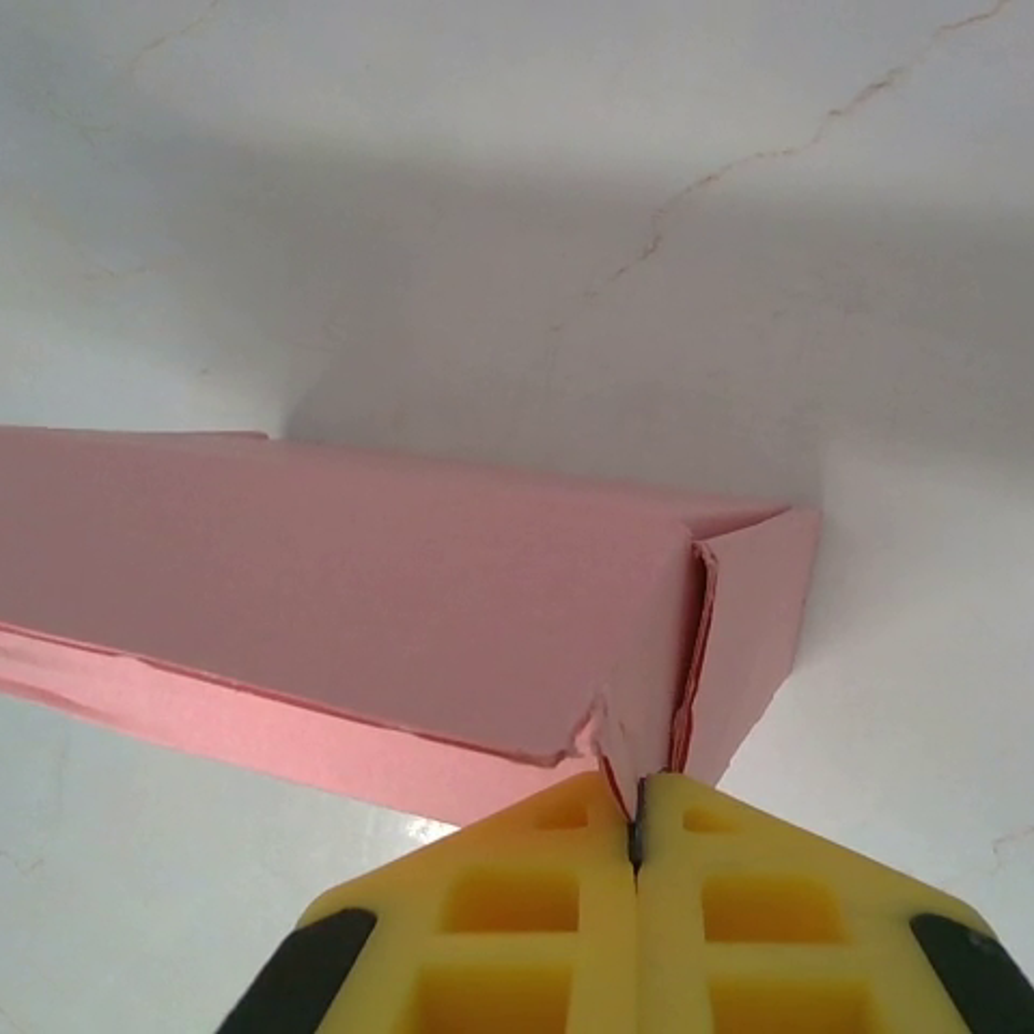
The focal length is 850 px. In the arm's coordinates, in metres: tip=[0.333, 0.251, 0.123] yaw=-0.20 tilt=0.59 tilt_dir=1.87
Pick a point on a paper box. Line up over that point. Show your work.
Paper box: pixel (425, 636)
Spot straight below the gripper: (782, 681)
Error right in the picture ~ -0.019 m
Error up in the picture ~ 0.022 m
Picture right, in the arm's axes = (cos(yaw), sin(yaw)) = (cos(-0.20), sin(-0.20)) = (0.980, -0.199)
Picture up, in the arm's axes = (-sin(yaw), cos(yaw)) = (0.199, 0.980)
Move = error right * picture right + error up * picture up = -0.019 * (0.980, -0.199) + 0.022 * (0.199, 0.980) = (-0.014, 0.025) m
Goal = tip + move = (0.333, 0.251) + (-0.014, 0.025) = (0.319, 0.276) m
Length of the move = sqrt((-0.014)**2 + 0.025**2) = 0.029 m
Lined up before the move (within 0.02 m)? 0.029 >= 0.02, so no
